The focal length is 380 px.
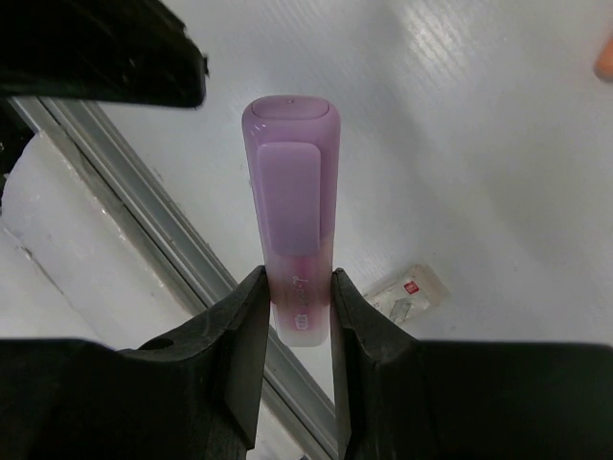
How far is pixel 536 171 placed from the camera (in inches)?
8.87

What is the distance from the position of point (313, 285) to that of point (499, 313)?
7.45 inches

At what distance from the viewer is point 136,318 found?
0.389m

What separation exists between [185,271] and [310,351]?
13.8 centimetres

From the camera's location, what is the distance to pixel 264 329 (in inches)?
4.83

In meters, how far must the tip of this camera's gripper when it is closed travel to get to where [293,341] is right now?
0.033

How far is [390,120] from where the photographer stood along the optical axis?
24.4 cm

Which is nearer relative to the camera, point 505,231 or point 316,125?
point 316,125

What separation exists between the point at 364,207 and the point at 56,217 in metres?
0.319

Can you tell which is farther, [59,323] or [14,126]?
[59,323]

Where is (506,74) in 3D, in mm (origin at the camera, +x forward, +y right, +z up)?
(214, 110, 88)

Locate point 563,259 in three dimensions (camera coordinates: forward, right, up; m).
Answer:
(0.236, 0.158, -0.020)

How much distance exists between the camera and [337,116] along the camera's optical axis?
89mm

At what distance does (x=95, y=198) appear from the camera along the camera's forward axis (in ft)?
1.155

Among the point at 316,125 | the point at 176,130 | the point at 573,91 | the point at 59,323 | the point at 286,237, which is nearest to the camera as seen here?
the point at 316,125

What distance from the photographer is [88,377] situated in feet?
0.116

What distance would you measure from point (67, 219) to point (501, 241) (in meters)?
0.393

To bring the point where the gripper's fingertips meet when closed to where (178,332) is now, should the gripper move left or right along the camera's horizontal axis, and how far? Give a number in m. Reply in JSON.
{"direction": "left", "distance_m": 0.025}

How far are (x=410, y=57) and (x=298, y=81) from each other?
75 millimetres

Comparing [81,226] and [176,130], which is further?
[81,226]

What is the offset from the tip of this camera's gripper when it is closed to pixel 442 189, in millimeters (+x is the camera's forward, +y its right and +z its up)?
(98, 90, 44)

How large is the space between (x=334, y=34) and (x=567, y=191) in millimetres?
173

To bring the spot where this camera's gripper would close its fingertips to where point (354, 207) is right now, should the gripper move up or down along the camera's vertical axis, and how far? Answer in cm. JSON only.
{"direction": "up", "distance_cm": 3.3}

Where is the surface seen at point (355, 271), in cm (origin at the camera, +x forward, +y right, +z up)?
(28.9, 3.1, -3.4)

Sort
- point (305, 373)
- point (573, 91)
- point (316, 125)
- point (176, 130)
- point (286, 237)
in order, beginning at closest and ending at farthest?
point (316, 125) < point (286, 237) < point (573, 91) < point (176, 130) < point (305, 373)

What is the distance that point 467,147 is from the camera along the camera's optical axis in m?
0.234

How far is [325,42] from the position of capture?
24.2 centimetres
